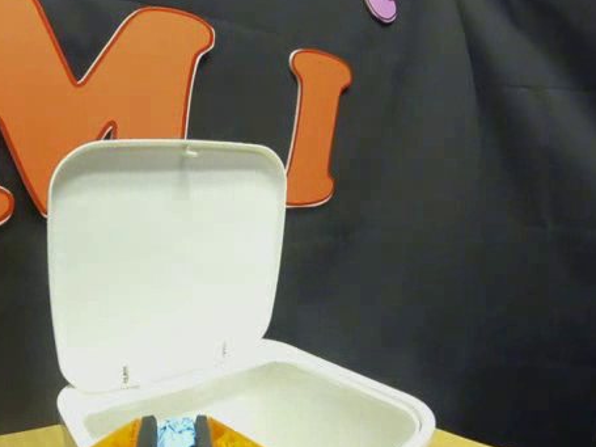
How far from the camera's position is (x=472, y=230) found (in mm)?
668

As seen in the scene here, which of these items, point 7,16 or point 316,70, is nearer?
point 7,16

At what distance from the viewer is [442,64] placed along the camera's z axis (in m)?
0.602

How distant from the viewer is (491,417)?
713 mm

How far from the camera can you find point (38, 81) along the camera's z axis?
0.292 m

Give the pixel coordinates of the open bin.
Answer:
[368,422]

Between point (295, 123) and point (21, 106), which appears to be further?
point (295, 123)

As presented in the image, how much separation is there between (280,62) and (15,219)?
36.0 centimetres

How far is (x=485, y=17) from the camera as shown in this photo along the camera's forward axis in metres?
0.582

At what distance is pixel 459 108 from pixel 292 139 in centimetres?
31.9

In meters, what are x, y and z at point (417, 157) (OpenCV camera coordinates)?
(0.178, -0.106, 0.590)

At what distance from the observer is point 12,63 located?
271 mm

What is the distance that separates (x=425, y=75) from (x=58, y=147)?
0.520 metres

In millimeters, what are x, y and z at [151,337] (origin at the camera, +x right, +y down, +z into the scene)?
(-78, 71, 210)

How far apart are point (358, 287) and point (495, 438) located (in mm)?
533

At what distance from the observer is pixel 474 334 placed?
72.3 cm

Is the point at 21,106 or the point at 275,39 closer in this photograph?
the point at 21,106

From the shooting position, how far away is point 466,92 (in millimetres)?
638
